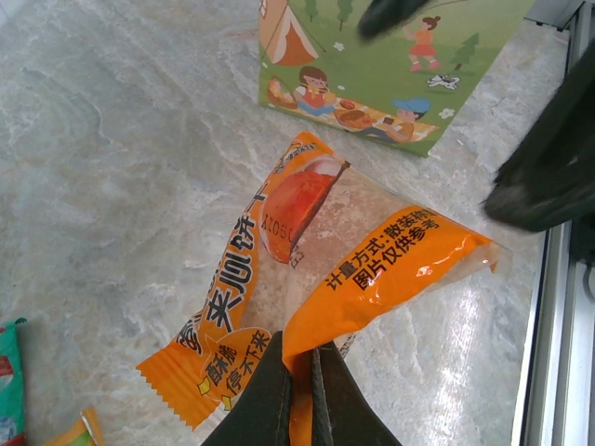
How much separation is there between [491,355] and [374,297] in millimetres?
328

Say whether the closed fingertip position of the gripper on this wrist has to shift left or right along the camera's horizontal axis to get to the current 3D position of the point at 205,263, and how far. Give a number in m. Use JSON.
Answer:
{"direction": "left", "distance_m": 0.090}

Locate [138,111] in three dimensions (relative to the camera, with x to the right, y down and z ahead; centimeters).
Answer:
(-18.6, -13.4, 42.7)

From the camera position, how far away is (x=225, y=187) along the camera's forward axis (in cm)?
39.2

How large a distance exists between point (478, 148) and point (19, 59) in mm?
571

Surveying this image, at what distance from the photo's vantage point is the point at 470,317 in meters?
0.35

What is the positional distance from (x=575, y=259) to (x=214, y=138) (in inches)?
16.04

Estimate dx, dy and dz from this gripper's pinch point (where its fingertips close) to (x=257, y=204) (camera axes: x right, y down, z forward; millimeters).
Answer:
(-13, -39, 17)

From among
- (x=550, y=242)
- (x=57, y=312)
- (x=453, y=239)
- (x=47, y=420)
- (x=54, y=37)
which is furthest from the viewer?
(x=54, y=37)

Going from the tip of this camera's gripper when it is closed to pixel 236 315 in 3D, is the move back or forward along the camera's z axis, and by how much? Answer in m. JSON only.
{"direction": "forward", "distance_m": 0.021}

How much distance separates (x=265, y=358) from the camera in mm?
77

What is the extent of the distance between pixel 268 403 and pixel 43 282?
37.2 centimetres

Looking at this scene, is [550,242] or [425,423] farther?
[550,242]

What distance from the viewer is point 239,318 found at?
11.6 centimetres

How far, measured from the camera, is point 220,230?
372mm

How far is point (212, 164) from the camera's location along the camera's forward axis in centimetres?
40.2

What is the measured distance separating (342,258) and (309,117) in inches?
14.28

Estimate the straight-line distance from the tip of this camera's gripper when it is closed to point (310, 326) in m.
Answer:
0.03

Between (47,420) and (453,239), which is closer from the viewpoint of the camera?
(453,239)

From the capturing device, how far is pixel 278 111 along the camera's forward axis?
42.9 centimetres

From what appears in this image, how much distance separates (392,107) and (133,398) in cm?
35.0

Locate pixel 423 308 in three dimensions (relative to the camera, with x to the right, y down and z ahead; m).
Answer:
(0.122, 0.080, 0.349)

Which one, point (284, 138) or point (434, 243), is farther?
point (284, 138)

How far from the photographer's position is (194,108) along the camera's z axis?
431mm

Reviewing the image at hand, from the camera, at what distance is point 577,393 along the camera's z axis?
323 mm

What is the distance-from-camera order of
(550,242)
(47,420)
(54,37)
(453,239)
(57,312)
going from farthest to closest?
(54,37) > (550,242) > (57,312) > (47,420) > (453,239)

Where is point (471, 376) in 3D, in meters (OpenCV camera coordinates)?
(0.159, 0.137, 0.327)
